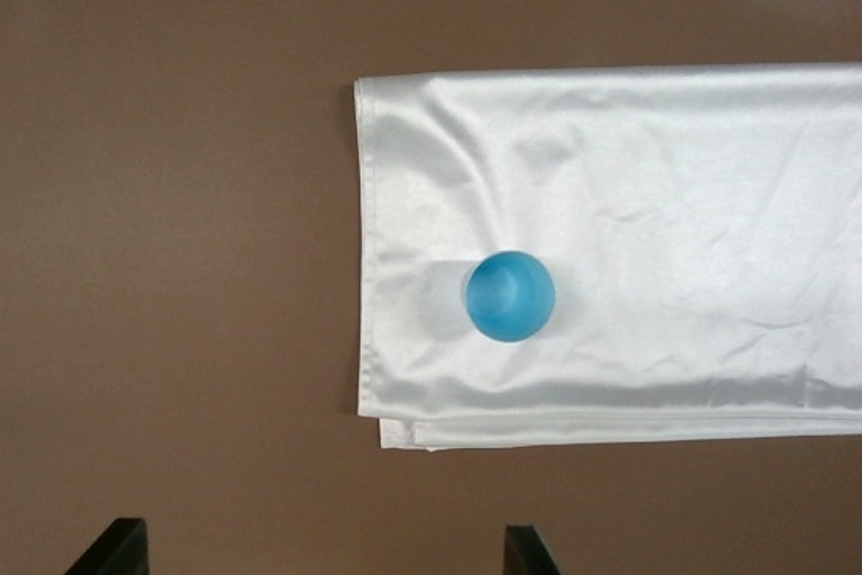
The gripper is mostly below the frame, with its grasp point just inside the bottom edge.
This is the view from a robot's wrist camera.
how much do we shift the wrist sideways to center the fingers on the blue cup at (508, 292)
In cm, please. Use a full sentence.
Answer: Compared with the fingertips, the blue cup at (508, 292) sits off to the side by 12.5cm to the right.
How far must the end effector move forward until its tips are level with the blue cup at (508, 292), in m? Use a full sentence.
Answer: Counting only the direction the gripper points, the blue cup at (508, 292) is ahead of the jaw tips by 0.333m.
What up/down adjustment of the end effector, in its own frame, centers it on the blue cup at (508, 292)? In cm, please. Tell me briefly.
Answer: Move the gripper 5.8cm up.
